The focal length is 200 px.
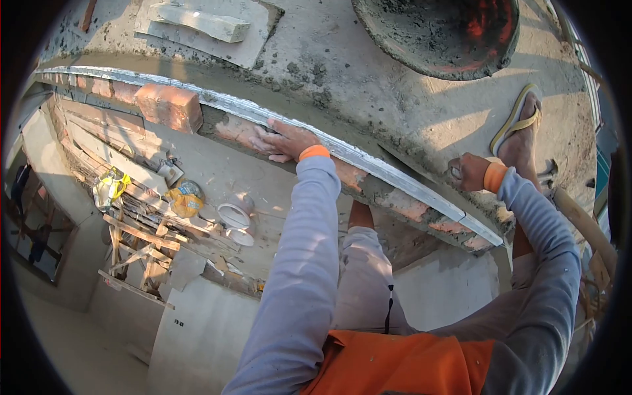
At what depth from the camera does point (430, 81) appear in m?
0.328

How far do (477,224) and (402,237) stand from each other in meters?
0.835

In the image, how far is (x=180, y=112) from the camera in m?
0.322

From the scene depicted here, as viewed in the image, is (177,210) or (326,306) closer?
(326,306)

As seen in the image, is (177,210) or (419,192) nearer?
(419,192)

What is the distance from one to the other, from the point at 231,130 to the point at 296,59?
21.8 centimetres

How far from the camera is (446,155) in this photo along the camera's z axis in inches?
17.85

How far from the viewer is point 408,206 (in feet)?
1.694

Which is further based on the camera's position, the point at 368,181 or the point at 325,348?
the point at 368,181

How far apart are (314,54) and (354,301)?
0.620m

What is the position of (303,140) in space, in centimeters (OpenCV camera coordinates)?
(-2.3, -10.4, 35.6)

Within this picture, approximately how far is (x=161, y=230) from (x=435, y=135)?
219.3cm

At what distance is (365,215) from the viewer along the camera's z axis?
2.788 feet

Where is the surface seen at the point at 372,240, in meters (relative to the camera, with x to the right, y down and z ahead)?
(0.199, 0.150, 0.687)

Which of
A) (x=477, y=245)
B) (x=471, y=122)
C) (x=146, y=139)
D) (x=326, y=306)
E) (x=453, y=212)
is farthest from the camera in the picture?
(x=146, y=139)

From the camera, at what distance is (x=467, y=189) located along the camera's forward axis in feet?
1.084

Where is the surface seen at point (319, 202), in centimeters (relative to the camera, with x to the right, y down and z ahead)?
(0.5, 0.6, 31.3)

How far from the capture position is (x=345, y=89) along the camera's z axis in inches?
15.25

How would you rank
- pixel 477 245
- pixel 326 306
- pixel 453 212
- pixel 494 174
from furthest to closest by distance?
pixel 477 245, pixel 453 212, pixel 494 174, pixel 326 306

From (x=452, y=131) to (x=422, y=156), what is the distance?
110 millimetres

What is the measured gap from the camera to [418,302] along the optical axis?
88.5 centimetres

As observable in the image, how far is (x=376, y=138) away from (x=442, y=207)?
25.3 cm

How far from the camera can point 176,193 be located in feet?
3.665
